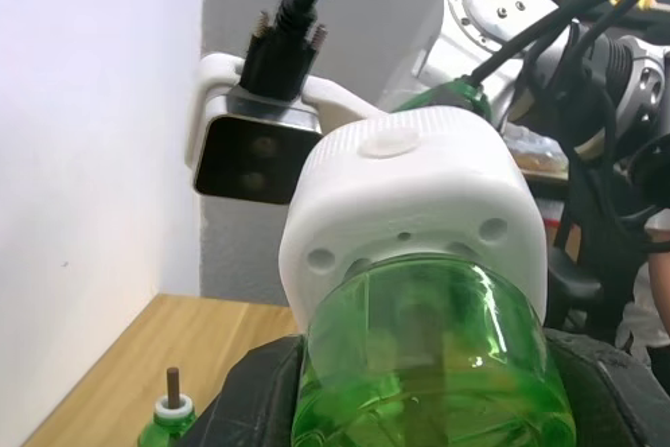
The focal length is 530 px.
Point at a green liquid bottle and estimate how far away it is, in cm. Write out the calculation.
Pixel: (433, 428)
Edge pixels: (299, 394), (564, 394)
Apparent span = 564 - 299 = 265 px
Physical span ≈ 3.7 cm
Distance from the camera = focal length * physical span / apparent span = 530 * 3.7 / 265 = 7.4 cm
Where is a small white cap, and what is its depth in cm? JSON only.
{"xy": [160, 408], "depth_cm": 31.8}
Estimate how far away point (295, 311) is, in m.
0.104
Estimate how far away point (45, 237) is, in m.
0.340
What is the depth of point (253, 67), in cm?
17.3
